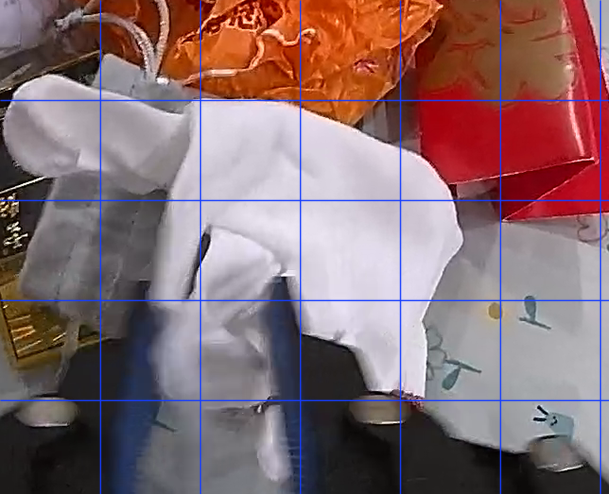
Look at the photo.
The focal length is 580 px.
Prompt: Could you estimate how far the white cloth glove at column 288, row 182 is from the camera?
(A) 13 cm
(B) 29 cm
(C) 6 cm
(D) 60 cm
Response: A

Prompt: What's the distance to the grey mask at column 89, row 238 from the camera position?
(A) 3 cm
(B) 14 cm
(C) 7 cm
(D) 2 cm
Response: B

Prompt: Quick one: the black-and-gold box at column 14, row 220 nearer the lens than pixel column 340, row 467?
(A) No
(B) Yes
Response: A

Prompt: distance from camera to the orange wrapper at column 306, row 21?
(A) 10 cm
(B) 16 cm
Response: B

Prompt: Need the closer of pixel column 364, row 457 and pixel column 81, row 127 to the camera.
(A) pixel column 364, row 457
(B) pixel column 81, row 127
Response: A

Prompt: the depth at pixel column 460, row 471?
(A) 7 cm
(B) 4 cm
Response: A

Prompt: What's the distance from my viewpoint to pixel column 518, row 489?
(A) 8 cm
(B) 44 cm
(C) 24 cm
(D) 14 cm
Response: A

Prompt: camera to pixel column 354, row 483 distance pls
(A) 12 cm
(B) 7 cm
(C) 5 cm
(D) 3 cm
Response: B

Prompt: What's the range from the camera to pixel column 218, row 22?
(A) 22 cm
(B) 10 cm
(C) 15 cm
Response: C

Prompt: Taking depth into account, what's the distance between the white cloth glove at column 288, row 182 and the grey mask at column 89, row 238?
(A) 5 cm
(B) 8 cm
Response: A

